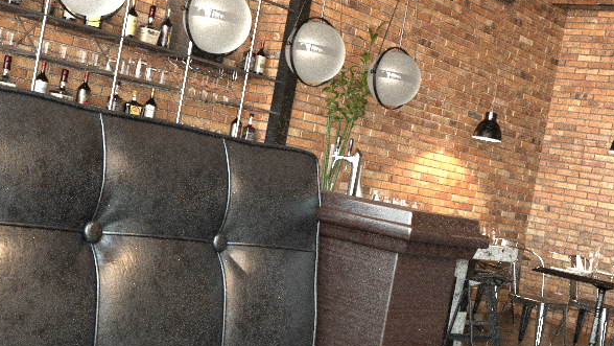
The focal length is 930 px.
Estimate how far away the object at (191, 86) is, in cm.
692.8
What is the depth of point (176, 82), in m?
6.795
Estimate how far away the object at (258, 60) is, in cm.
735.6
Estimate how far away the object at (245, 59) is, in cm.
722.9
